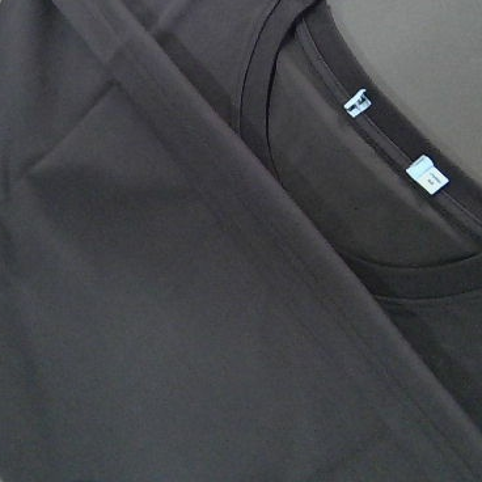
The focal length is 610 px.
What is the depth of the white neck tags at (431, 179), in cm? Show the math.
Actual size: about 1.9 cm
Opposite edges: (414, 162), (441, 189)
Size in the image = sqrt((441 - 414)^2 + (189 - 162)^2) = 38 px
Distance from the camera = focal length * actual size / size in the image = 610 * 1.9 / 38 = 30.5 cm
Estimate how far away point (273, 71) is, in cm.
35.1
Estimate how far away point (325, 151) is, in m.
0.338
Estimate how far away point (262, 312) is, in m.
0.351
